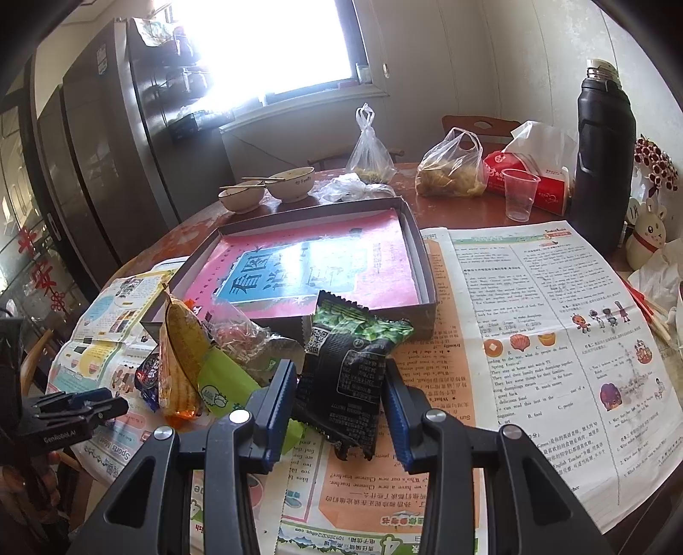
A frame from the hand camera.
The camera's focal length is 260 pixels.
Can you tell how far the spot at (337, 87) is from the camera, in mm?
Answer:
1036 millimeters.
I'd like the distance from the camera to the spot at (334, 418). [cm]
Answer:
10.4 centimeters.
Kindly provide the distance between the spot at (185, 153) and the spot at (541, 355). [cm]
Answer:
130.1 centimeters.
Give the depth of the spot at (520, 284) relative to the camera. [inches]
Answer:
9.0 inches.
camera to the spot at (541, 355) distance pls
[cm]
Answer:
16.4 centimeters.
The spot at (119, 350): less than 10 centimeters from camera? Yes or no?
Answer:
No.
